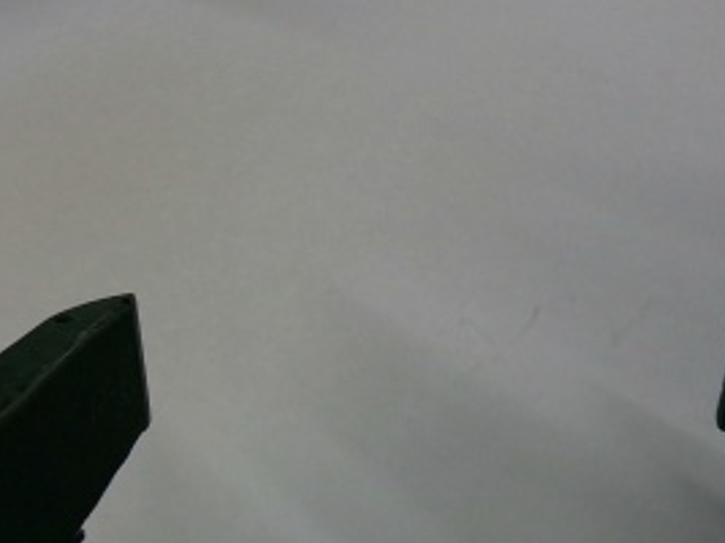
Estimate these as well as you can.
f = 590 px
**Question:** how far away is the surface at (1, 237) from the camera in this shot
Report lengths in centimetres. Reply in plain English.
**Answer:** The surface at (1, 237) lies at roughly 21.1 cm from the camera.

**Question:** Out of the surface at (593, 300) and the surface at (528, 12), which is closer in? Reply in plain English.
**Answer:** From the camera's viewpoint, the closer of the surface at (593, 300) and the surface at (528, 12) is the surface at (593, 300).

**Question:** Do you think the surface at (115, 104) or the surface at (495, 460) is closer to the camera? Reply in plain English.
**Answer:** Of the surface at (115, 104) and the surface at (495, 460), the shallower in depth is the surface at (495, 460).

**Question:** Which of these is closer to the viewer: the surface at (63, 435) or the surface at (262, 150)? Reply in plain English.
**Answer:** Comparing how far the surface at (63, 435) and the surface at (262, 150) are from the camera, the nearer is the surface at (63, 435).

